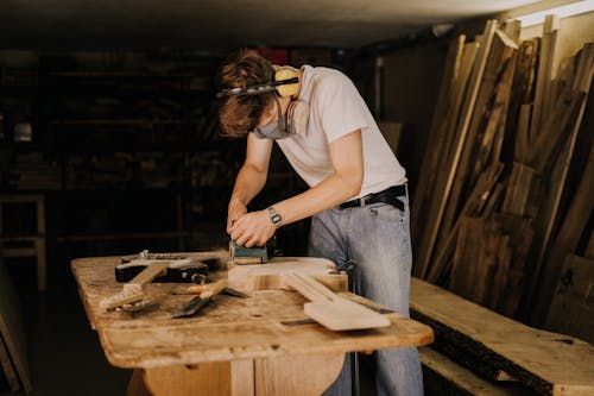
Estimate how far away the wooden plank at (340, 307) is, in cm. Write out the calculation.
Edge pixels: (281, 275), (384, 327)
Physical size ~ 29.8 cm
Apparent size = sqrt((384 - 281)**2 + (327 - 275)**2) = 115 px
Focal length ~ 730 px
Depth = focal length * physical size / apparent size = 730 * 29.8 / 115 = 189.2 cm
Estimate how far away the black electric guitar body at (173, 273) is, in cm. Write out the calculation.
Edge pixels: (115, 266), (221, 265)
Physical size ~ 36.6 cm
Apparent size = sqrt((221 - 115)**2 + (266 - 265)**2) = 106 px
Depth = focal length * physical size / apparent size = 730 * 36.6 / 106 = 252.1 cm
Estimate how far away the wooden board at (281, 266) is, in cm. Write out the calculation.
Edge pixels: (227, 275), (347, 275)
Physical size ~ 38.9 cm
Apparent size = 347 - 227 = 120 px
Depth = focal length * physical size / apparent size = 730 * 38.9 / 120 = 236.6 cm
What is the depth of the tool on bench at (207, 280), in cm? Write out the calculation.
Edge pixels: (174, 291), (248, 296)
Physical size ~ 23.3 cm
Apparent size = sqrt((248 - 174)**2 + (296 - 291)**2) = 74 px
Depth = focal length * physical size / apparent size = 730 * 23.3 / 74 = 229.9 cm
